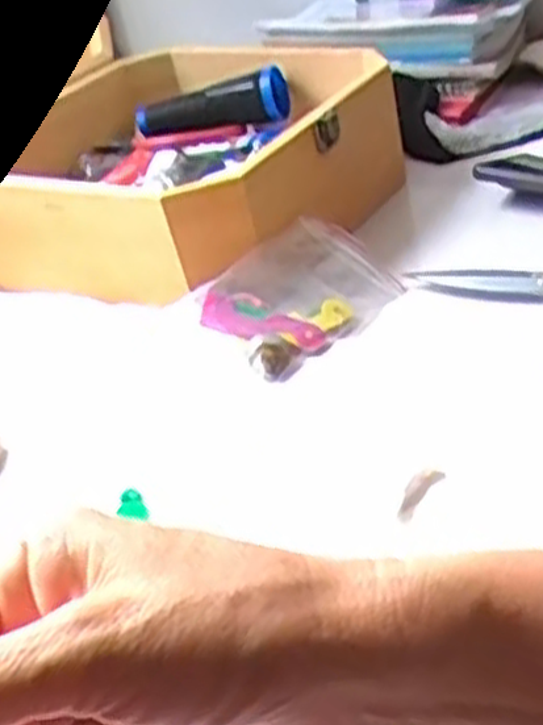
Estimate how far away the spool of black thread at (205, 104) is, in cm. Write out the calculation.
Opposite edges: (138, 133), (289, 88)
Actual span ~ 11.5 cm
Span in pixels = sqrt((289 - 138)**2 + (133 - 88)**2) = 158 px
Focal length ~ 950 px
Distance from the camera = focal length * actual span / span in pixels = 950 * 11.5 / 158 = 69.1 cm
